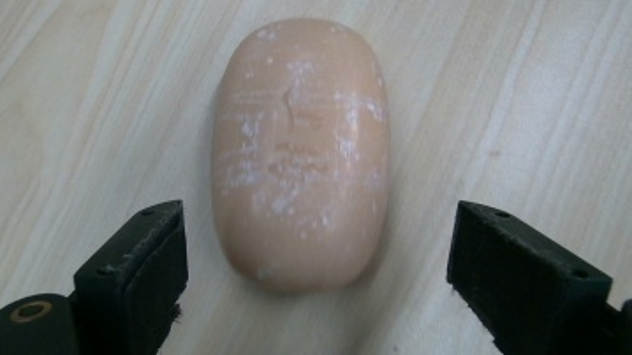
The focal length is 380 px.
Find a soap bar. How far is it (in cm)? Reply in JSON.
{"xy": [300, 174], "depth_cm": 11.4}
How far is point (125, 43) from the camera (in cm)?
15.3
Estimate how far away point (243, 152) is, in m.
0.118
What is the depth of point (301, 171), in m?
0.114
